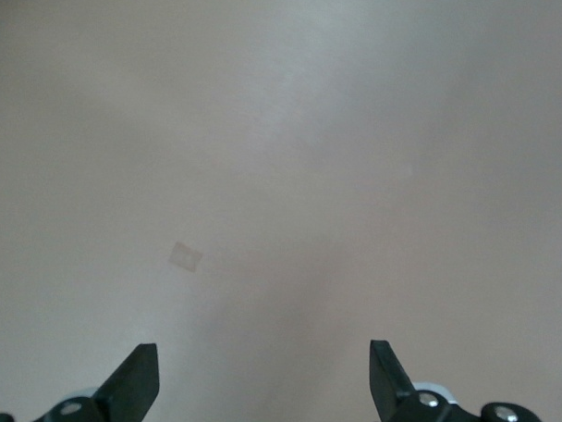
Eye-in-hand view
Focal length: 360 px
Estimate how far from the lens the surface at (x=53, y=244) is.
Answer: 36.2 cm
What is the distance between the camera and the surface at (x=458, y=139)?
Answer: 36.6 cm
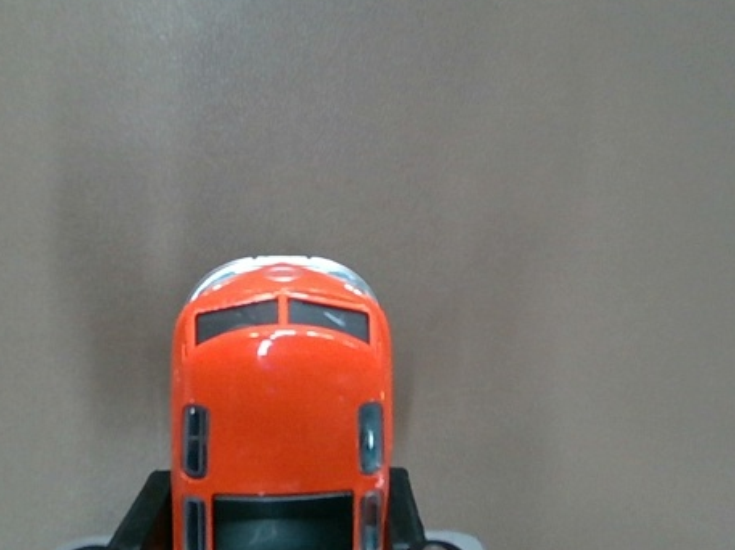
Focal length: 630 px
Estimate how far from the lens the surface at (x=367, y=20) is.
Answer: 16.6 cm
What is the distance between the camera and the surface at (x=52, y=341)?
Answer: 15.8 cm
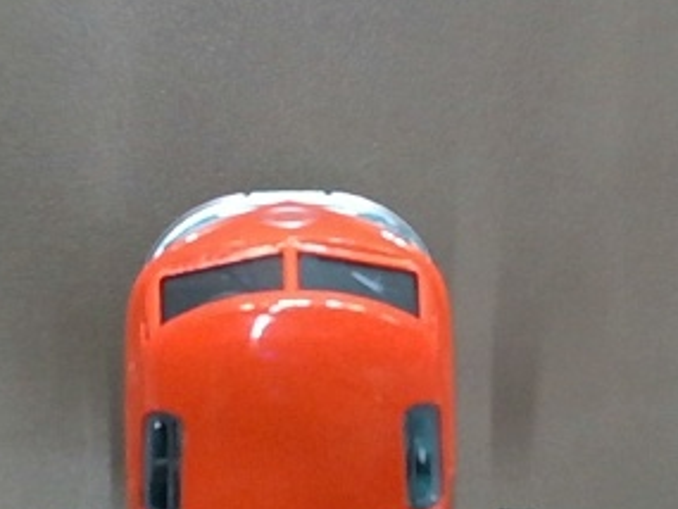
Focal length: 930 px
Estimate how far from the lens the surface at (x=265, y=491) is.
Answer: 12.1 cm
What is the distance between the camera and the surface at (x=253, y=51)?
Answer: 16.5 cm
